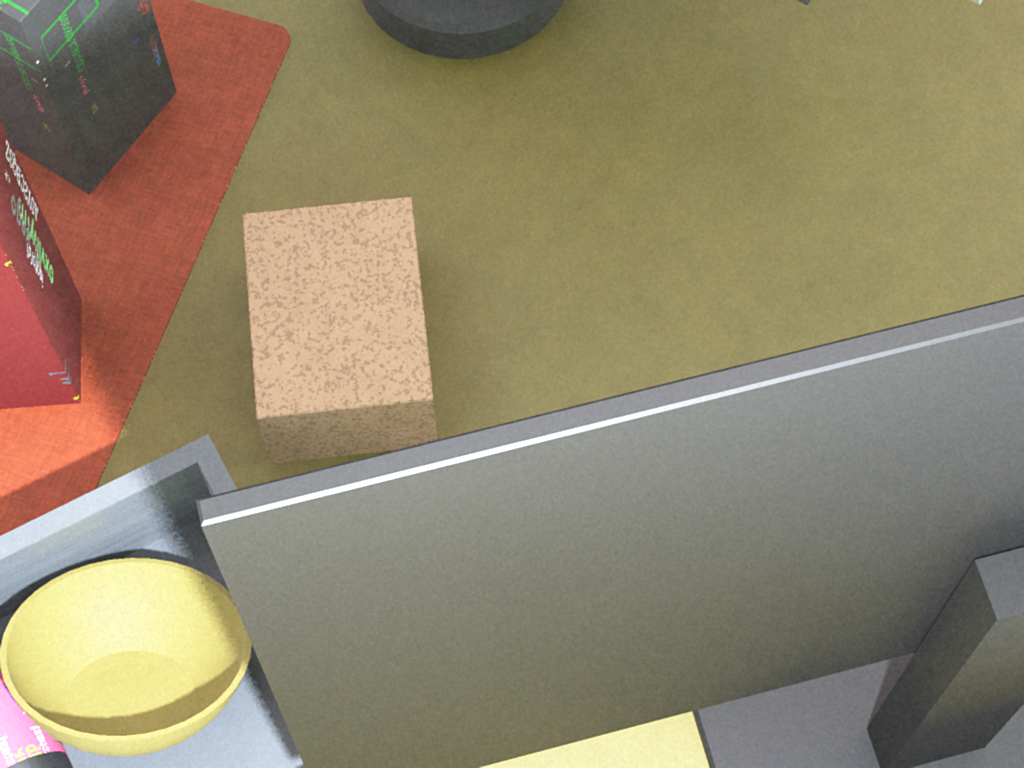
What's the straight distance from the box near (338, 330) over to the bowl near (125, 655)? roughly 20 cm
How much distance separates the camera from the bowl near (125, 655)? roughly 105 cm
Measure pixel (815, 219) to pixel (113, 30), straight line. roughly 41 cm
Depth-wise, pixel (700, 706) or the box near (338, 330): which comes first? pixel (700, 706)
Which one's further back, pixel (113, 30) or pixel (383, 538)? pixel (113, 30)
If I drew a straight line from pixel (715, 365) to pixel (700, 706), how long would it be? roughly 28 cm
